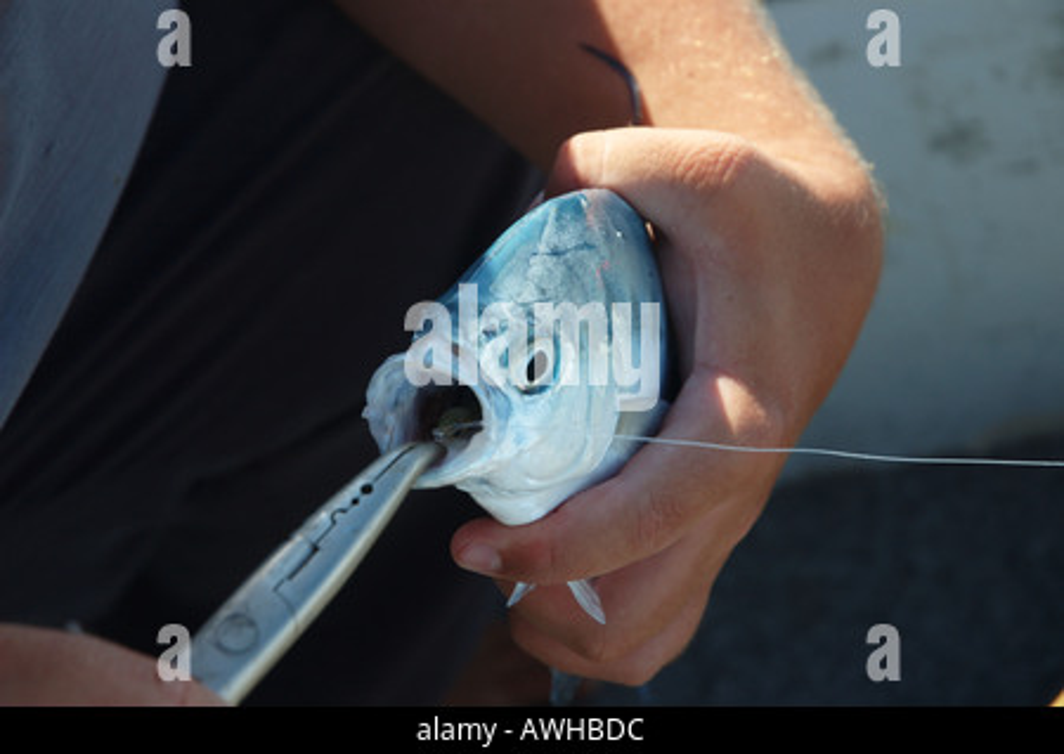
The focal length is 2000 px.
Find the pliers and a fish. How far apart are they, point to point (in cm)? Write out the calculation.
Pliers: at (303, 575), depth ≈ 50.9 cm
Fish: at (535, 365), depth ≈ 54.2 cm
Difference in the image plane ≈ 8.0 cm
Depth difference = 54.2 - 50.9 = 3.3 cm
Total distance = √(difference in the image plane² + depth difference²) = √(8.0² + 3.3²) = 8.7 cm
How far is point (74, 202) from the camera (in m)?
0.582
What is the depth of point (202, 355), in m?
0.705
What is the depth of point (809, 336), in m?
0.617
